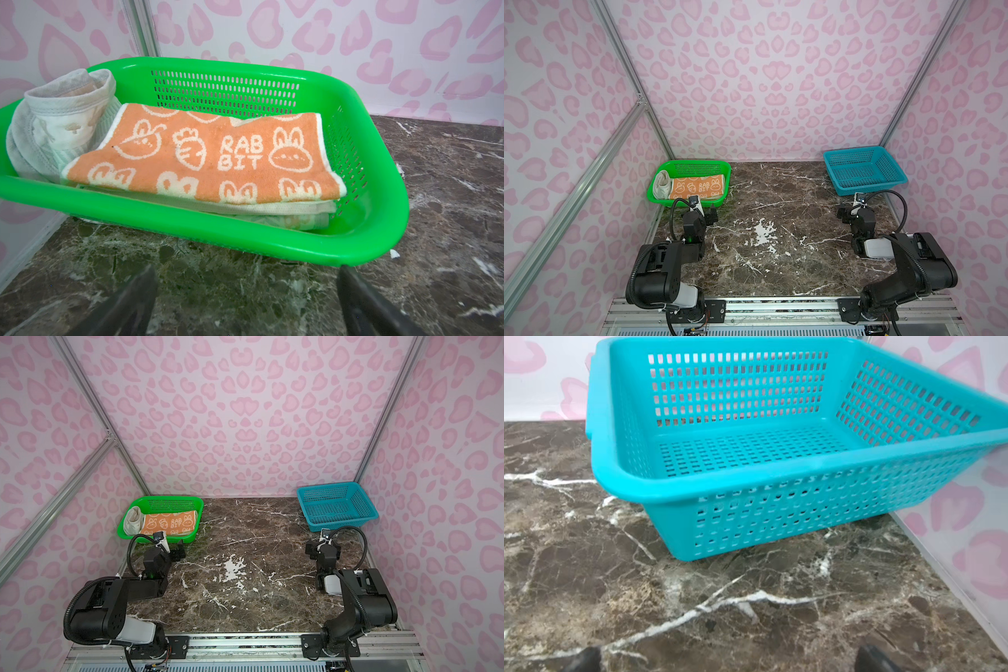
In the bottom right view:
How far left or right should I steer the arm to line up with the blue basket at (760,521)? Answer in a sentence.
Compared with the fingertips, the blue basket at (760,521) sits off to the side by 2.6 cm to the right.
How far ahead of your fingertips is the blue basket at (760,521), counting only the way the gripper faces? Answer in a sentence.
Moving straight along its axis, the tool tip reaches the level of the blue basket at (760,521) after 11.1 cm.
